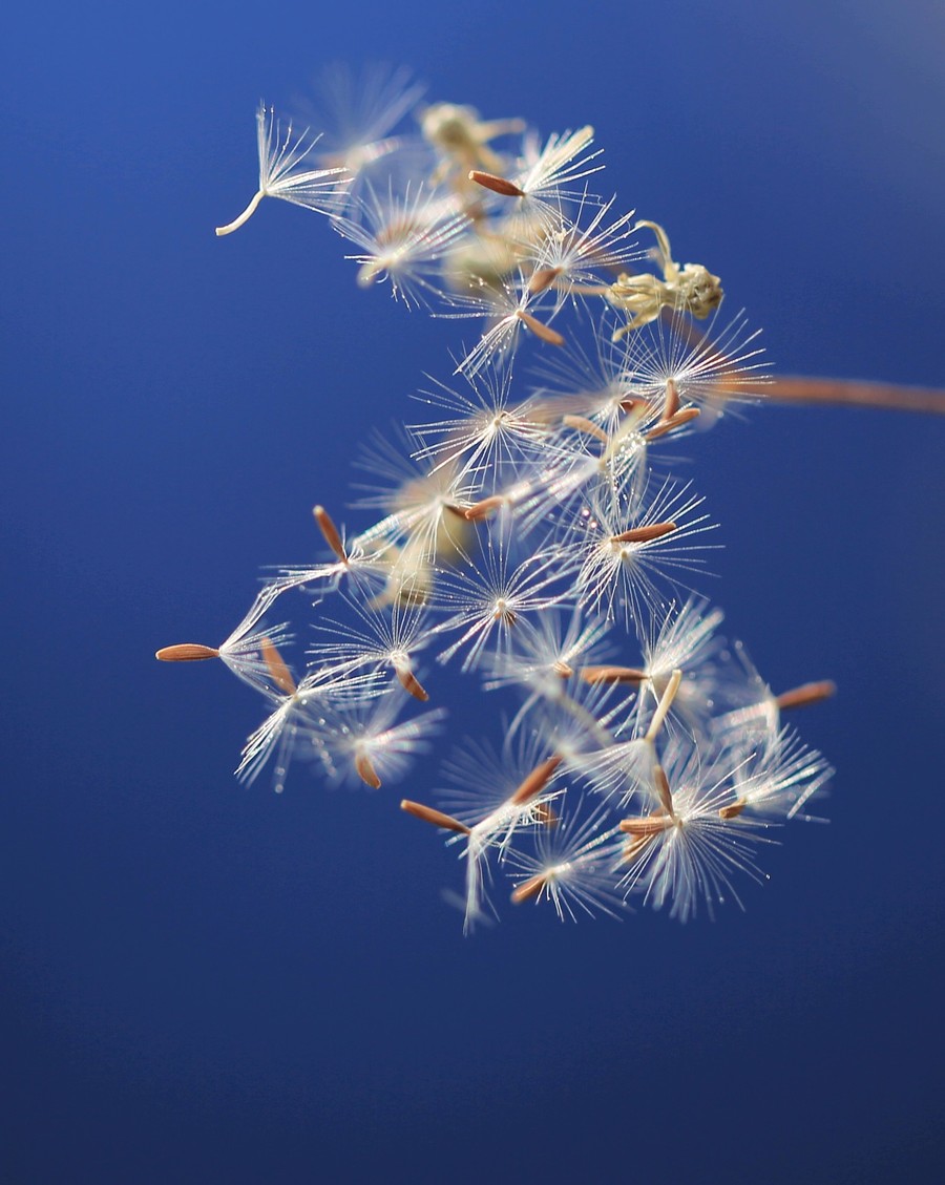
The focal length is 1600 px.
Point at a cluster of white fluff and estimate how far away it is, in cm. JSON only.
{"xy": [526, 527], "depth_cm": 8.2}
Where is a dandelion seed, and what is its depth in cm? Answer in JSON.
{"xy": [290, 171], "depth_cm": 9.1}
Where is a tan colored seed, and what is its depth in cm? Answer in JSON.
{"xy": [612, 674], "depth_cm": 8.4}
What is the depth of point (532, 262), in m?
0.083
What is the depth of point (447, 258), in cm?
8.4
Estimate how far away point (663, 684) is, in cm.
8.6
